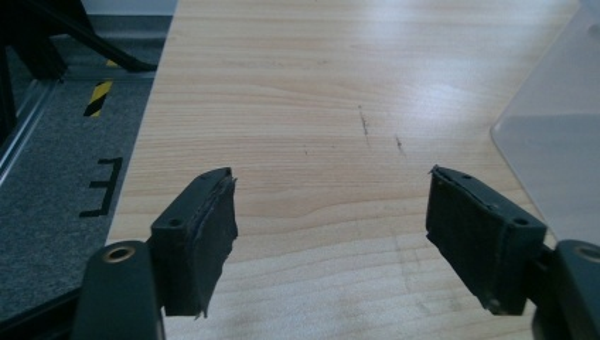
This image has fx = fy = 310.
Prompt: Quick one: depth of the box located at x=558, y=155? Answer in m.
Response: 0.166m

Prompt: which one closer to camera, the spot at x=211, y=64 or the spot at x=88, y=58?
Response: The spot at x=211, y=64

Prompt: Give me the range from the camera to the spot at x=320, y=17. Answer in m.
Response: 0.305m

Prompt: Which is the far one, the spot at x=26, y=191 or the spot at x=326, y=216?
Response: The spot at x=26, y=191

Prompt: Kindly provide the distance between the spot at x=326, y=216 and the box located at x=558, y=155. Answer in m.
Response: 0.131m

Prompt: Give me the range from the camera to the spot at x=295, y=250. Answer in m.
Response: 0.157m

